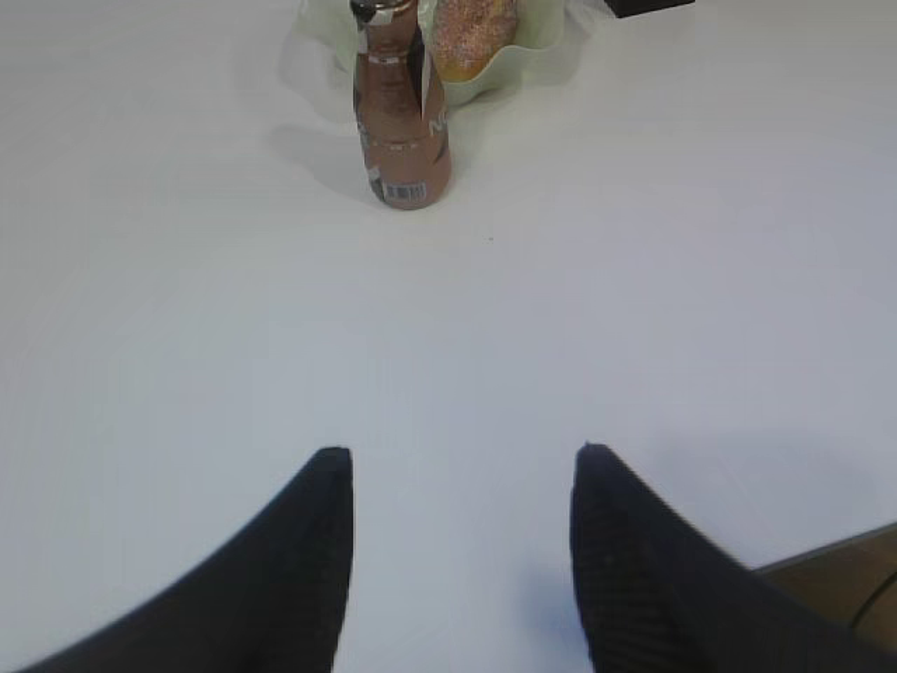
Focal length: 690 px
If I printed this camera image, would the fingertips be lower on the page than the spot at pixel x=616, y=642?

no

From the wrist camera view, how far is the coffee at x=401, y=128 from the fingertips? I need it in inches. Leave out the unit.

12.9

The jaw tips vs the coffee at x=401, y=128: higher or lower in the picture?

lower

